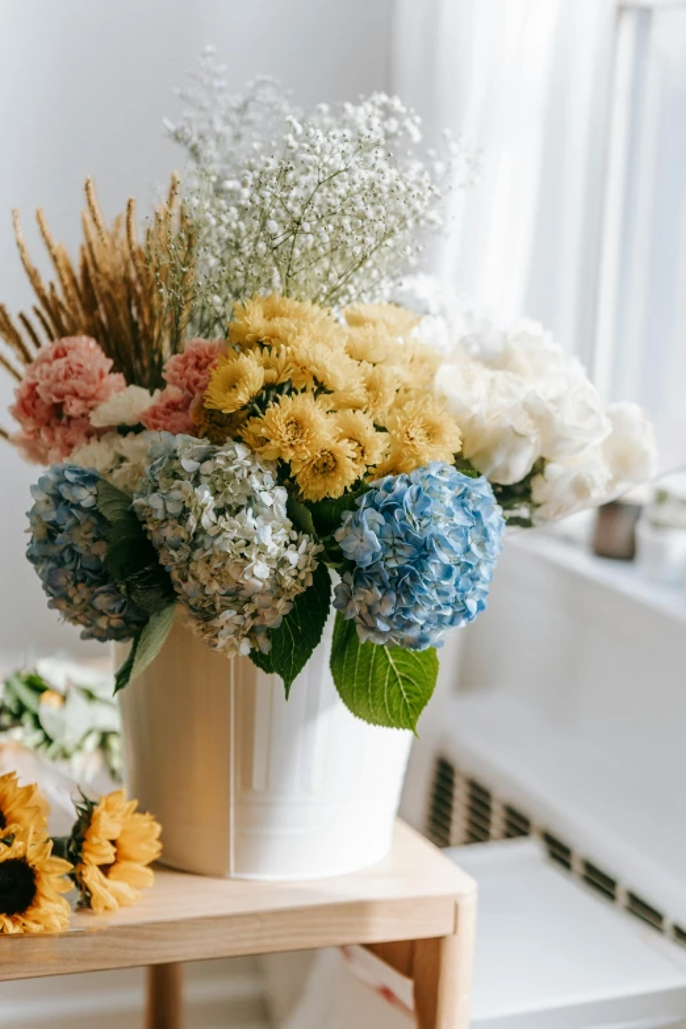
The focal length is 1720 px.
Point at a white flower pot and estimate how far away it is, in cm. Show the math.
Pixel: (256, 766)
Opposite edges: (122, 703), (390, 829)
Span in the image = sqrt((390 - 122)**2 + (829 - 703)**2) = 296 px
Physical span ~ 25.7 cm
Depth = focal length * physical span / span in the image = 1720 * 25.7 / 296 = 149.3 cm
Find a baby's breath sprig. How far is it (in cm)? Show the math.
Pixel: (304, 192)
Opposite edges: (191, 171), (440, 216)
Span in the image = sqrt((440 - 191)**2 + (216 - 171)**2) = 253 px
Physical span ~ 22.4 cm
Depth = focal length * physical span / span in the image = 1720 * 22.4 / 253 = 152.3 cm
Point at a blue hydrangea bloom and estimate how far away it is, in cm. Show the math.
Pixel: (419, 556)
Opposite edges: (372, 641), (464, 475)
Span in the image = sqrt((464 - 372)**2 + (641 - 475)**2) = 190 px
Physical span ~ 14.7 cm
Depth = focal length * physical span / span in the image = 1720 * 14.7 / 190 = 133.1 cm
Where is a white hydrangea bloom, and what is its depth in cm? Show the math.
Pixel: (224, 538)
Opposite edges: (166, 433), (266, 648)
Span in the image = sqrt((266 - 166)**2 + (648 - 433)**2) = 237 px
Physical span ~ 18.4 cm
Depth = focal length * physical span / span in the image = 1720 * 18.4 / 237 = 133.5 cm
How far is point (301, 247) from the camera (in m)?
1.51
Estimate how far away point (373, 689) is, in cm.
142.9
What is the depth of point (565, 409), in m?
1.49
